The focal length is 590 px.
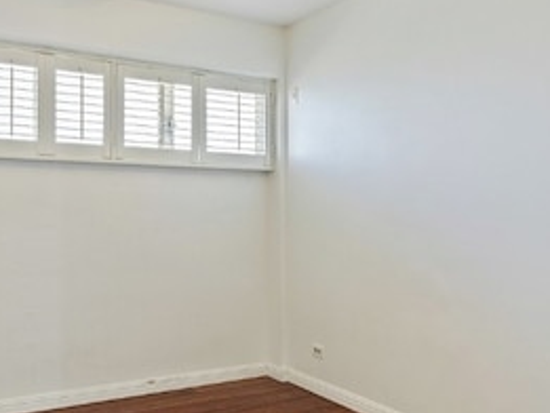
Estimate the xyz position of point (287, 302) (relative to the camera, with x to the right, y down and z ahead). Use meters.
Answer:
(0.09, 0.74, 4.52)

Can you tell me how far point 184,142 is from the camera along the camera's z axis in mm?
4282

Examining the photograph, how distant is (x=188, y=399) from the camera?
13.1 ft

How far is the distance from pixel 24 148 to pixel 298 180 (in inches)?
75.0

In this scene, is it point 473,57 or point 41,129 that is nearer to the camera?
point 473,57

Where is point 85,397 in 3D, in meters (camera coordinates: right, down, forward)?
(-1.27, 1.27, 3.86)

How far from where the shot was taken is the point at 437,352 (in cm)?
327

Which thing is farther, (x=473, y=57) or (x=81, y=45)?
(x=81, y=45)

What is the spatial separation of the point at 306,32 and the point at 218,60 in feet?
2.23

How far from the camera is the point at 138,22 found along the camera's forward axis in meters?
4.00

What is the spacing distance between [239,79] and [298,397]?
2389mm

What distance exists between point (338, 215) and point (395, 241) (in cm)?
57

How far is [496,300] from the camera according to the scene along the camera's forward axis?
2.97m

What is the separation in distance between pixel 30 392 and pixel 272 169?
233 centimetres

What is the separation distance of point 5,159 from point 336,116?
7.08ft

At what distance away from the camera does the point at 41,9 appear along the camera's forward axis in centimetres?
366

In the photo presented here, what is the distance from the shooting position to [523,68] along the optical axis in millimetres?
2880

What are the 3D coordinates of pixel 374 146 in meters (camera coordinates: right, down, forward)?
(0.62, -0.37, 3.74)

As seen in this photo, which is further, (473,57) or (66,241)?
(66,241)

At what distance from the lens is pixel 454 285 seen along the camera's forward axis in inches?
126

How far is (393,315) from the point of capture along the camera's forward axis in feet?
11.7
